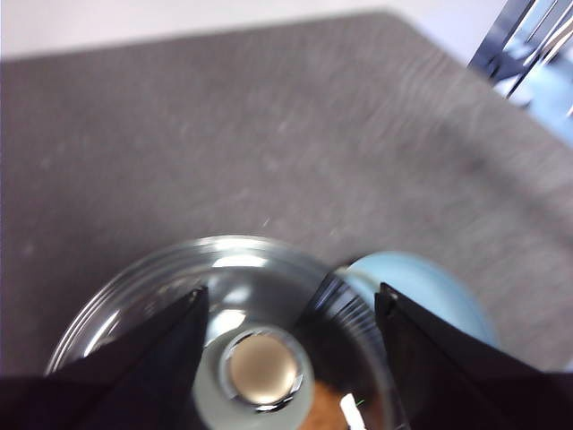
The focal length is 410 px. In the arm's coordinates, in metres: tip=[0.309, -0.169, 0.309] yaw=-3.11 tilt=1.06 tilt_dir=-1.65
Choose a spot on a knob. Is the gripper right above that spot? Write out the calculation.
Knob: at (260, 371)
Where the gripper would land: (251, 395)
Error right in the picture ~ 0.004 m
Error up in the picture ~ 0.012 m
Picture right, in the arm's axes = (cos(yaw), sin(yaw)) = (cos(-3.11), sin(-3.11)) = (-1.000, -0.032)
Picture up, in the arm's axes = (-sin(yaw), cos(yaw)) = (0.032, -1.000)
Move = error right * picture right + error up * picture up = 0.004 * (-1.000, -0.032) + 0.012 * (0.032, -1.000) = (-0.004, -0.012) m
Goal = tip + move = (0.309, -0.169) + (-0.004, -0.012) = (0.305, -0.181) m
Length of the move = sqrt((-0.004)**2 + (-0.012)**2) = 0.013 m
Lined up (within 0.02 m)? 0.013 < 0.02, so yes
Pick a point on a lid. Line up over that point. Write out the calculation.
Lid: at (216, 279)
Where the gripper would land: (251, 395)
Error right in the picture ~ -0.027 m
Error up in the picture ~ 0.118 m
Picture right, in the arm's axes = (cos(yaw), sin(yaw)) = (cos(-3.11), sin(-3.11)) = (-1.000, -0.032)
Picture up, in the arm's axes = (-sin(yaw), cos(yaw)) = (0.032, -1.000)
Move = error right * picture right + error up * picture up = -0.027 * (-1.000, -0.032) + 0.118 * (0.032, -1.000) = (0.031, -0.117) m
Goal = tip + move = (0.309, -0.169) + (0.031, -0.117) = (0.340, -0.286) m
Length of the move = sqrt(0.031**2 + (-0.117)**2) = 0.121 m
Lined up already (within 0.02 m)? 0.121 >= 0.02, so no
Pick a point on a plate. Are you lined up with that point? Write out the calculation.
Plate: at (421, 290)
Where the gripper would land: (251, 395)
Error right in the picture ~ 0.226 m
Error up in the picture ~ 0.191 m
Picture right, in the arm's axes = (cos(yaw), sin(yaw)) = (cos(-3.11), sin(-3.11)) = (-1.000, -0.032)
Picture up, in the arm's axes = (-sin(yaw), cos(yaw)) = (0.032, -1.000)
Move = error right * picture right + error up * picture up = 0.226 * (-1.000, -0.032) + 0.191 * (0.032, -1.000) = (-0.220, -0.198) m
Goal = tip + move = (0.309, -0.169) + (-0.220, -0.198) = (0.089, -0.367) m
Length of the move = sqrt((-0.220)**2 + (-0.198)**2) = 0.296 m
Lined up (within 0.02 m)? 0.296 >= 0.02, so no
